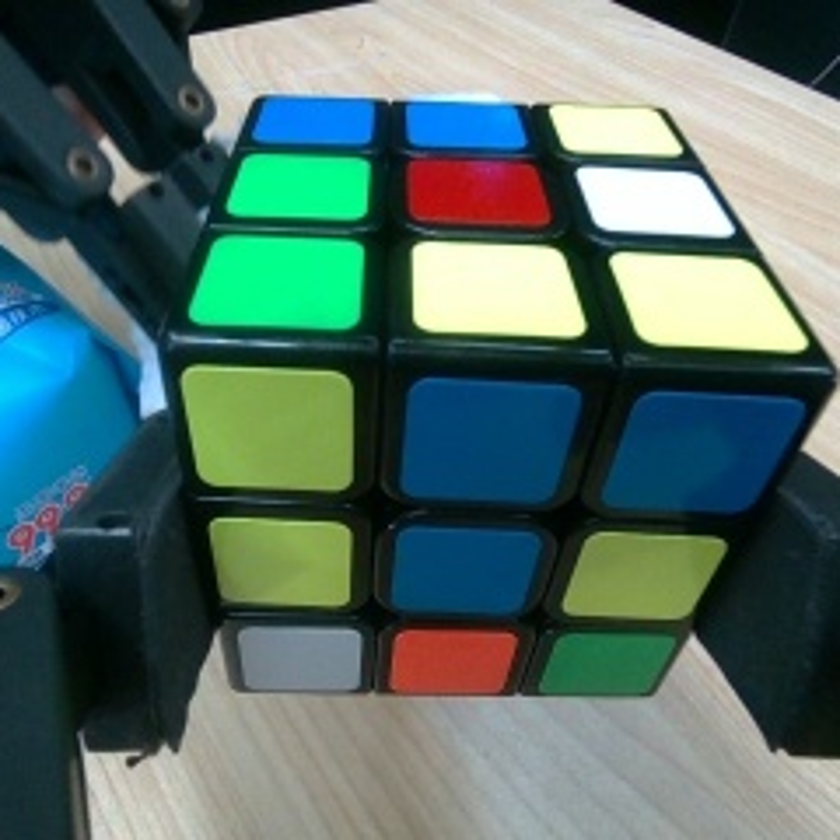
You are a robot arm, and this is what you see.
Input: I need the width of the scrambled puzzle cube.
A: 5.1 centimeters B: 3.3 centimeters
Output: A
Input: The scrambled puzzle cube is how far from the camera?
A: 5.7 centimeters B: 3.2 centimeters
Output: A
